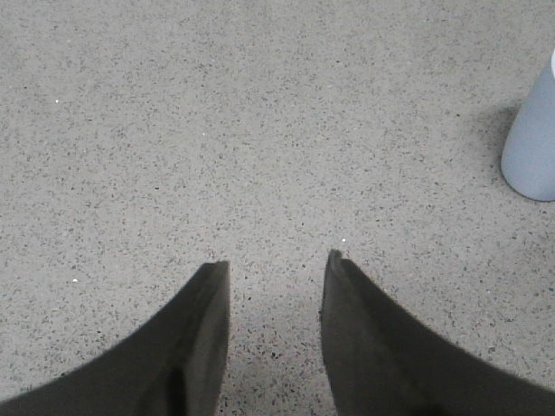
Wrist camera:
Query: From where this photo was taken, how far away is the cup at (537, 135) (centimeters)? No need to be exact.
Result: 28
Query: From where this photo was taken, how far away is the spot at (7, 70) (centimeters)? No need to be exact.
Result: 40
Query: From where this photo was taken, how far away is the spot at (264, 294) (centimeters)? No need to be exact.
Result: 30
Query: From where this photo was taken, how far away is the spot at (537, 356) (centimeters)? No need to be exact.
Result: 28
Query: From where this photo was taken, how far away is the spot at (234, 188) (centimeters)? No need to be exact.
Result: 34
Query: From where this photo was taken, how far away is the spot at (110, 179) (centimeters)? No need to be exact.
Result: 35
